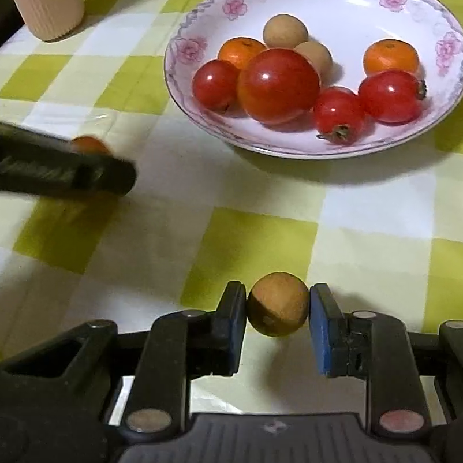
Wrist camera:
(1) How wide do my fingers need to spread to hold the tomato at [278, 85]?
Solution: about 42mm
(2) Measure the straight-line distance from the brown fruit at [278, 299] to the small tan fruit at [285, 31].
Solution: about 180mm
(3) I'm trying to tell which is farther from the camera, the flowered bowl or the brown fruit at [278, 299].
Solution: the flowered bowl
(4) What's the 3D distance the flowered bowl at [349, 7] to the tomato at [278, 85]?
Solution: about 121mm
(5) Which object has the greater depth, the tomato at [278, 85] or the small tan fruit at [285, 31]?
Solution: the small tan fruit
